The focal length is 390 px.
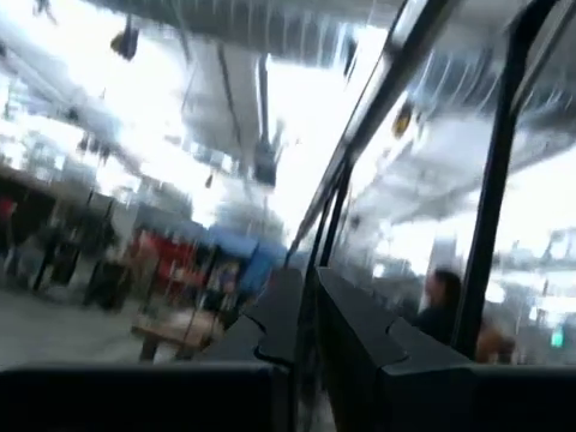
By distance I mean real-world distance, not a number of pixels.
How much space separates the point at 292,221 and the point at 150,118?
80.66 inches

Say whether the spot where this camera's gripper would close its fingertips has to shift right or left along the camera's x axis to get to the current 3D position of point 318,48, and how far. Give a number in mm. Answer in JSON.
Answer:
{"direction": "right", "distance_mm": 160}

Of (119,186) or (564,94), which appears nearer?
(564,94)

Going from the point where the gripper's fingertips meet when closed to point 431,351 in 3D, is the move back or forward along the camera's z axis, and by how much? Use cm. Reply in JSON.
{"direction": "back", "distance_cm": 4.7}

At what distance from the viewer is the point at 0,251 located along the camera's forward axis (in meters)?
4.72

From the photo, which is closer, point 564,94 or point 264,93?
point 564,94

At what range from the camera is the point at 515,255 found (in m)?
3.58

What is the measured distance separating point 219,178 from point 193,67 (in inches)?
73.12

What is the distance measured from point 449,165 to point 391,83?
2.04 metres

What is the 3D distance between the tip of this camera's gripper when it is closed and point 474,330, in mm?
764

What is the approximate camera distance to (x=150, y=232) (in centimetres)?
504.3

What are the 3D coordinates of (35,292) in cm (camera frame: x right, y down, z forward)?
(-335.6, 101.3, 504.0)

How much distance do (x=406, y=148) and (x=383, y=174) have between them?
46.3cm

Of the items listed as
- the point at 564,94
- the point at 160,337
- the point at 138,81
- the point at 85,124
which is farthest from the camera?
the point at 85,124

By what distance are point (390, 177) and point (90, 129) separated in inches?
139.07

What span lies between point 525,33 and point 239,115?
9.625ft

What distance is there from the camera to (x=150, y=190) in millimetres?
5105

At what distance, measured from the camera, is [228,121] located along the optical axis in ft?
12.45

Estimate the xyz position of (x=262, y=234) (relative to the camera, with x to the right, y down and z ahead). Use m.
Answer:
(-0.329, 0.236, 4.916)

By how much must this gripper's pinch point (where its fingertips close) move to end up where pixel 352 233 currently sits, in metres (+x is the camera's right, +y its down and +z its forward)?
(0.724, 0.181, 4.370)

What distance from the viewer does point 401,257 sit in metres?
4.14

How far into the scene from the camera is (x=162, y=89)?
11.830 ft

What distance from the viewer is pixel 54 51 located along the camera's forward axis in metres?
3.50

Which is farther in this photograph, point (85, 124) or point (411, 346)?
point (85, 124)

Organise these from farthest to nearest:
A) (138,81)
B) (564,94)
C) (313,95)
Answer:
(138,81)
(313,95)
(564,94)

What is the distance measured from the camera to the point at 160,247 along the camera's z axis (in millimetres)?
4990

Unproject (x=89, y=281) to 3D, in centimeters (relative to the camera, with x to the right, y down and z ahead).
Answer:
(-264.8, 87.3, 509.1)
